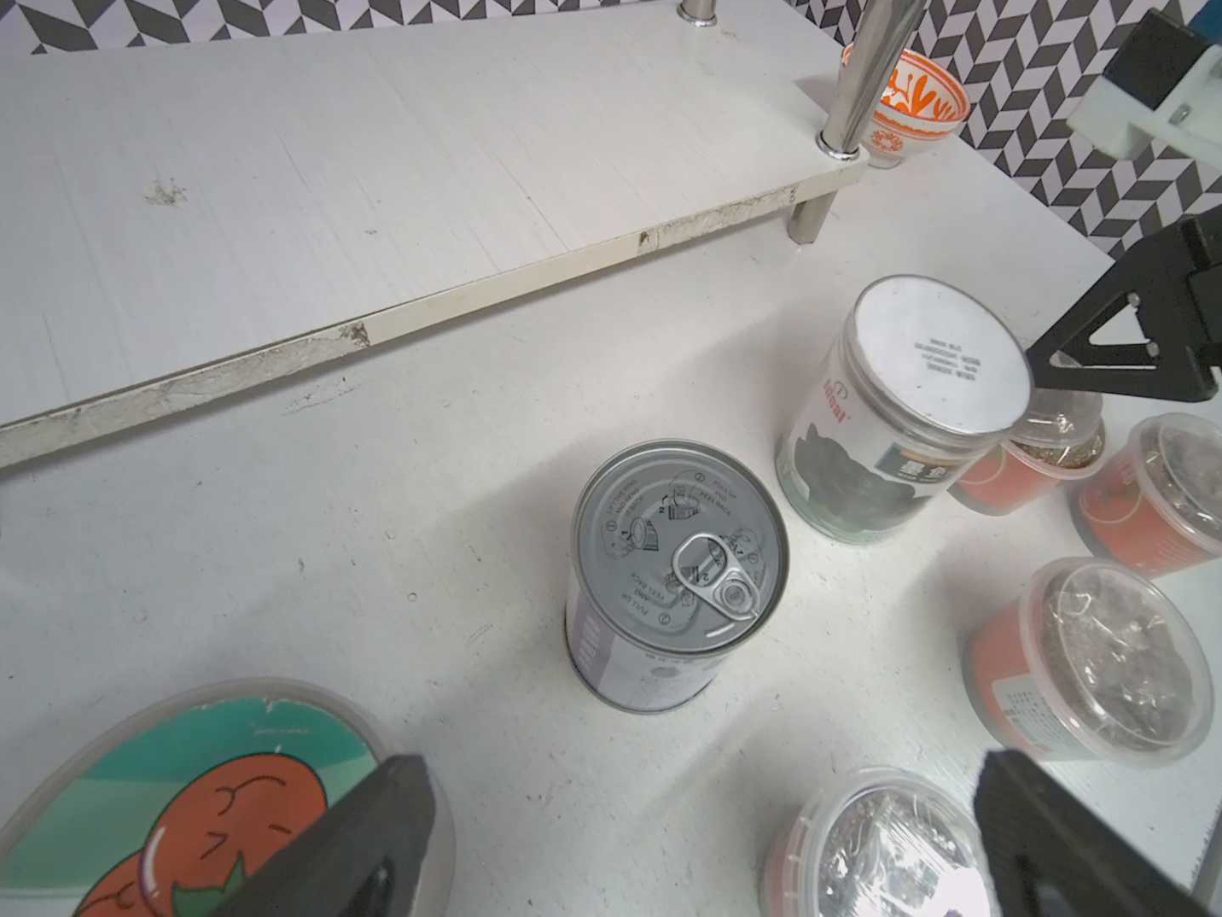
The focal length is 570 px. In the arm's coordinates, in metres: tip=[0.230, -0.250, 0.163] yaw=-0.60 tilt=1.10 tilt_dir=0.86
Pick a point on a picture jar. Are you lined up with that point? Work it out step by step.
Picture jar: at (182, 788)
Going straight down, the gripper lands at: (590, 823)
Gap right in the image ≈ -0.100 m
Gap up in the image ≈ 0.001 m
Image right, in the arm's axes = (cos(yaw), sin(yaw)) = (cos(-0.60), sin(-0.60)) = (0.825, -0.565)
Image up, in the arm's axes = (-sin(yaw), cos(yaw)) = (0.565, 0.825)
Move = gap right · image right + gap up · image up = -0.100 · (0.825, -0.565) + 0.001 · (0.565, 0.825) = (-0.082, 0.057) m
Goal = tip + move = (0.230, -0.250) + (-0.082, 0.057) = (0.148, -0.193) m
Length of the move = √((-0.082)² + 0.057²) = 0.100 m
Lined up (within 0.02 m)? 0.100 ≥ 0.02, so no
